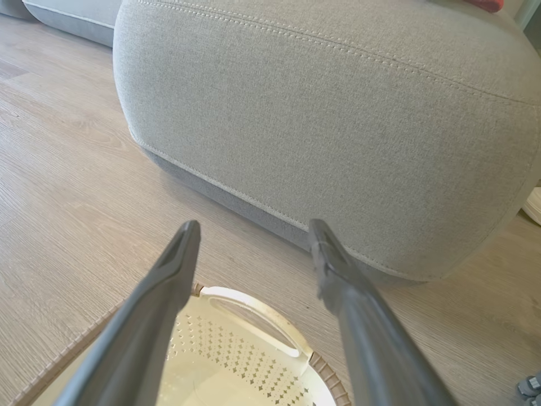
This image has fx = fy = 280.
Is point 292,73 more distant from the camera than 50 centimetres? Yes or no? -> No
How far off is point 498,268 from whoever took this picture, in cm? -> 53.7 centimetres
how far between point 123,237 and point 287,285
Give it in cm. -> 28.6 centimetres
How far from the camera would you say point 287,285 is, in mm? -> 446 millimetres
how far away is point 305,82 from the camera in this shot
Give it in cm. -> 27.3 centimetres
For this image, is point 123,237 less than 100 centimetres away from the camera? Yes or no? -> Yes
